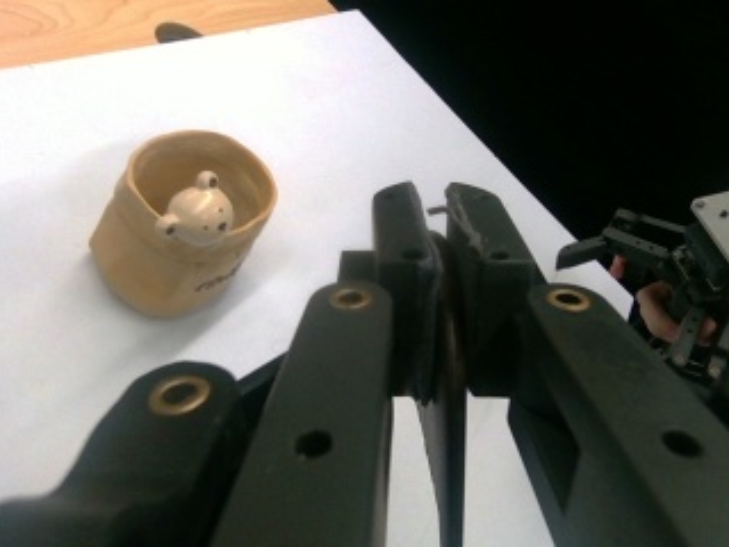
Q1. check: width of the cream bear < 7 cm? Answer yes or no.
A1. Yes.

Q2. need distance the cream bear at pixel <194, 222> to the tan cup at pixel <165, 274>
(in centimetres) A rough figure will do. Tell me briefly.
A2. Roughly 5 cm.

